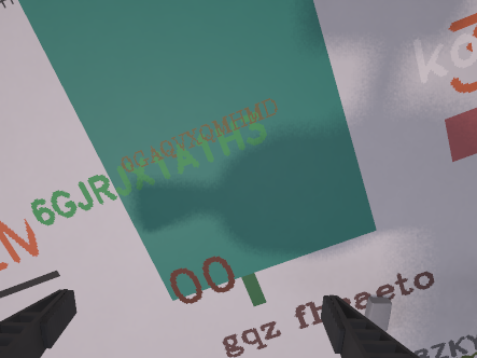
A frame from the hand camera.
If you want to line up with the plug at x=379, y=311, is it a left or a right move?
right
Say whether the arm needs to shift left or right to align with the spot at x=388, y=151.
right
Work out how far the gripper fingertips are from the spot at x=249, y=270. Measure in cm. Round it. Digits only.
6
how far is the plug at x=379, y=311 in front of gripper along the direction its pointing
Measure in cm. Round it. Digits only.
5
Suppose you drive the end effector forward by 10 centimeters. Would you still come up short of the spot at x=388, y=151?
no
